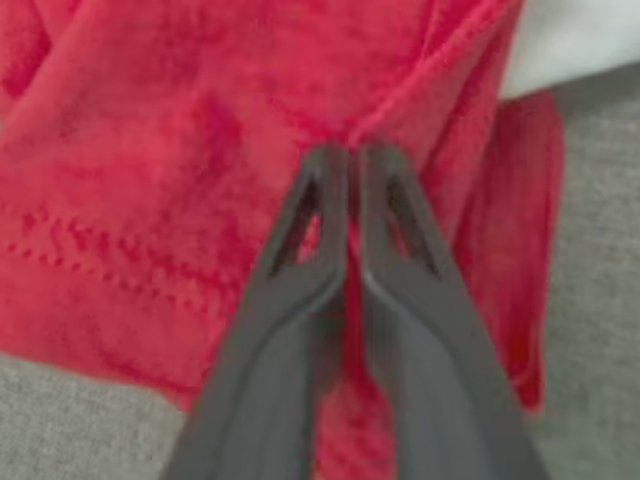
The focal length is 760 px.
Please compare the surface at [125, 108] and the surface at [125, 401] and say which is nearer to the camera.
The surface at [125, 108] is closest.

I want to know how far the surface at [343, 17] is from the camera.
I'd say 11.1 cm.

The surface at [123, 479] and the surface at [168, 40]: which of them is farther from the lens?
The surface at [123, 479] is further away.

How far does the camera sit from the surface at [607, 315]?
The surface at [607, 315] sits about 13.4 cm away.

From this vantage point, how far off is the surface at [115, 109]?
About 12.4 cm.

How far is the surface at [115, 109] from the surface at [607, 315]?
Estimated: 9.2 cm.

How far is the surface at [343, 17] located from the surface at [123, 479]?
I'd say 10.8 cm.

